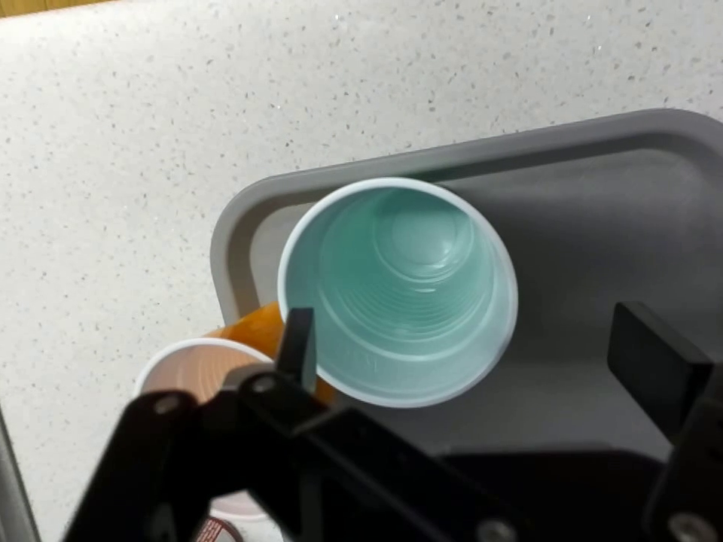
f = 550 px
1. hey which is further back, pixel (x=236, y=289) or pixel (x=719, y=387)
pixel (x=236, y=289)
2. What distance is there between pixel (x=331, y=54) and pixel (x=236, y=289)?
5.9 in
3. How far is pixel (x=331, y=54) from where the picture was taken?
12.1 in
